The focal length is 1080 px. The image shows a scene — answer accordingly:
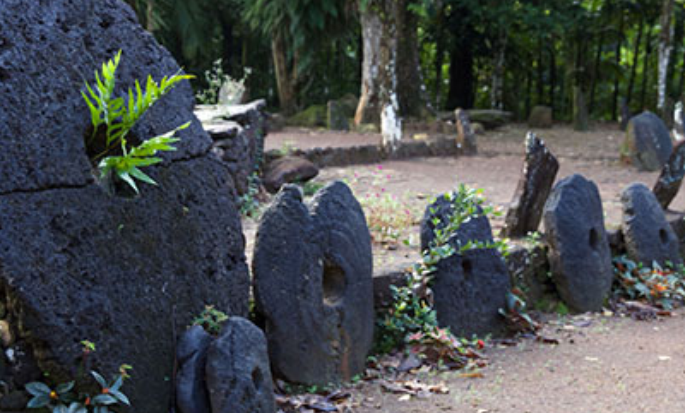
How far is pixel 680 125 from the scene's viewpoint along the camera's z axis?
12.8m

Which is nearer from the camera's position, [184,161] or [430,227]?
[184,161]

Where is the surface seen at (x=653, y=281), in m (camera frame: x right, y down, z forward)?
(2.09, 0.51, 7.45)

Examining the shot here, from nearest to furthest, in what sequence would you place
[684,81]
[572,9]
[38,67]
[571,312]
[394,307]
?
[38,67] < [394,307] < [571,312] < [572,9] < [684,81]

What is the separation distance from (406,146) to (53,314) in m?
9.75

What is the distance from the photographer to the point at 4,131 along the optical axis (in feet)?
12.9

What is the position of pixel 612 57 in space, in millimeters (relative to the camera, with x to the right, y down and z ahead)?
(5473, -3035, 22414)

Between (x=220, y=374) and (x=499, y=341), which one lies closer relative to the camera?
(x=220, y=374)

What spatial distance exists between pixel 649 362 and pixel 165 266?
2.93m

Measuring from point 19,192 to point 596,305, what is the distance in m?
4.22

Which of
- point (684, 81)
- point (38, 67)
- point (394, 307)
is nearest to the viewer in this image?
point (38, 67)

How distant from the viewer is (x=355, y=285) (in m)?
5.36

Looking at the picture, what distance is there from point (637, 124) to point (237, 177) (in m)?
6.01

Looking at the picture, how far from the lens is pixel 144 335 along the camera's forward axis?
14.2 feet

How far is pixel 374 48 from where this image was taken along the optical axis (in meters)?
14.7

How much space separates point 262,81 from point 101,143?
18.9 metres

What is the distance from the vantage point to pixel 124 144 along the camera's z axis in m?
4.37

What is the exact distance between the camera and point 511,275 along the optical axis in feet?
21.6

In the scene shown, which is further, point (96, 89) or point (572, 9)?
point (572, 9)

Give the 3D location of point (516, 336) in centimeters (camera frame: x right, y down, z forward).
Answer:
(99, 75, 629)

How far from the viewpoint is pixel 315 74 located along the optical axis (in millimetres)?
21281

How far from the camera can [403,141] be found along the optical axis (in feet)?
44.9

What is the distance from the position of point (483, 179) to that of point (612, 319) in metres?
4.76
